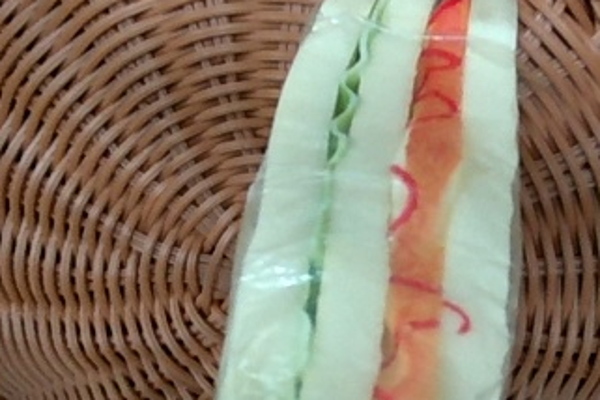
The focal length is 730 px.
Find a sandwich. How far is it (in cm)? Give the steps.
Position in the image: (382, 326)
Edge pixels: (230, 322), (509, 348)
Apparent span = √((509 - 230)² + (348 - 322)²) = 280 px
True span ≈ 4.9 cm
Depth = focal length × true span / apparent span = 730 × 4.9 / 280 = 12.8 cm
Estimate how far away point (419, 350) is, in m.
0.123
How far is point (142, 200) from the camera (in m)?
0.209
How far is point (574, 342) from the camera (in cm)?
20.7
